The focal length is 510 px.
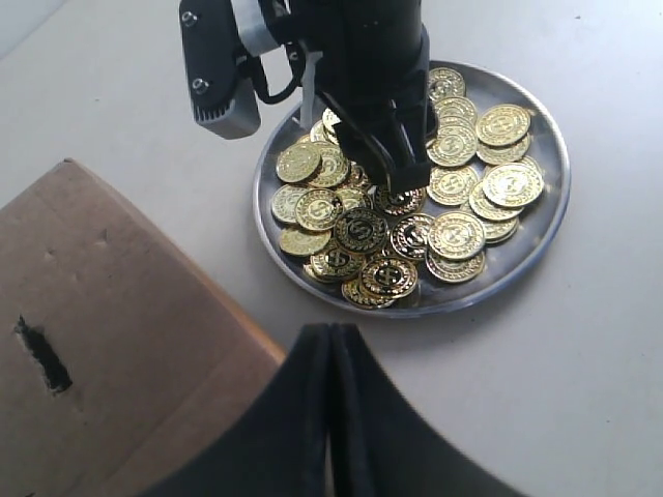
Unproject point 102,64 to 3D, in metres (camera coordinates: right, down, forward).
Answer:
(-0.215, -0.153, 0.488)

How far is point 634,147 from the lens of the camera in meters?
0.319

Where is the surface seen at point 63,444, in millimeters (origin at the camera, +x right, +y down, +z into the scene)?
(-98, 81, 190)

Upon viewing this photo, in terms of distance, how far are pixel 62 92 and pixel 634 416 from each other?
50.7 centimetres

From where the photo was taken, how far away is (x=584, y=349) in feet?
0.875

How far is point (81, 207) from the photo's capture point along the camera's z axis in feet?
0.820

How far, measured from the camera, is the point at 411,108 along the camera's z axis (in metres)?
0.249

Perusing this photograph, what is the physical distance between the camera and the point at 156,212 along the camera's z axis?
14.94 inches

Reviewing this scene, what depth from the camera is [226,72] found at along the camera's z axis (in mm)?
230

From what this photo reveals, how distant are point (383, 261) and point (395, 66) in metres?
0.122

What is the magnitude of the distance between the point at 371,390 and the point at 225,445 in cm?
2.7

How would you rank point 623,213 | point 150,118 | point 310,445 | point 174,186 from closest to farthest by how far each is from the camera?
point 310,445 < point 623,213 < point 174,186 < point 150,118

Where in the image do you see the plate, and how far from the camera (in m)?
[557,201], 0.298 m

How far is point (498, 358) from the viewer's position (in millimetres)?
274

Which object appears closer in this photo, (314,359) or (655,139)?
(314,359)

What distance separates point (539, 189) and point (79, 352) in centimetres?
25.9

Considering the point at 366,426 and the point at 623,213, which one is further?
the point at 623,213

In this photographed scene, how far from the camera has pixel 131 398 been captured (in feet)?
0.636
